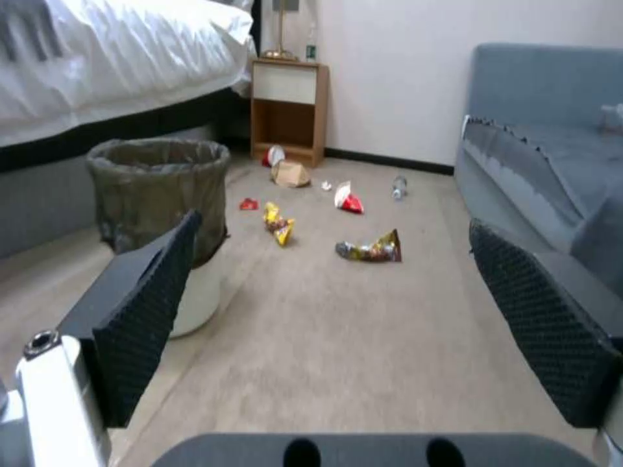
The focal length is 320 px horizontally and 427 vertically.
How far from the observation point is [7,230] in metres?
0.774

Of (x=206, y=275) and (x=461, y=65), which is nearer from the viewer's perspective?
(x=206, y=275)

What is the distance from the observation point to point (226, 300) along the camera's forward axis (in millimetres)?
719

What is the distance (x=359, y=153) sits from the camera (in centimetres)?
194.9

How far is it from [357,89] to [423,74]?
369mm

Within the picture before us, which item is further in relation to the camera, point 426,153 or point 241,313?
point 426,153

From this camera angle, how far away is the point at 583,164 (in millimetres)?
608

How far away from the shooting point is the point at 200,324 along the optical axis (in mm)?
629

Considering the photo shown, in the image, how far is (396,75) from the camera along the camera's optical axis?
1.777 metres

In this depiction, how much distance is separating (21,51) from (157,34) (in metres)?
0.448

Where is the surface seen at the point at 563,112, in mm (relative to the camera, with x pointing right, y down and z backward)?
(1177, -421, -1463)

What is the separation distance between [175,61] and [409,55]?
1.222 meters

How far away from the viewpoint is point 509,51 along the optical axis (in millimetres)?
1489

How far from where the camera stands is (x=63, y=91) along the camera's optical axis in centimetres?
76.1

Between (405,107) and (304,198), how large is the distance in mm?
855

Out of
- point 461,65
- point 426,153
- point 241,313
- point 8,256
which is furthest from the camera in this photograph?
point 426,153

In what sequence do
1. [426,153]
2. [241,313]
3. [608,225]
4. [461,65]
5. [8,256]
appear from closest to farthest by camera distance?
[608,225] < [241,313] < [8,256] < [461,65] < [426,153]

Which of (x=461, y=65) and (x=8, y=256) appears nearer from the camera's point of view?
(x=8, y=256)

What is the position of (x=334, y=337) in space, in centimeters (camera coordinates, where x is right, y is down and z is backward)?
(4.5, 16.1, -64.5)

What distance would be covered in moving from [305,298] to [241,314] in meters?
0.154

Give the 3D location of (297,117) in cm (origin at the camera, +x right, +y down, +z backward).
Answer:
(-9.0, -51.9, -190.5)

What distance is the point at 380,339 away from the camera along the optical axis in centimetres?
65.3

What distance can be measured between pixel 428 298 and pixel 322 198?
0.661m
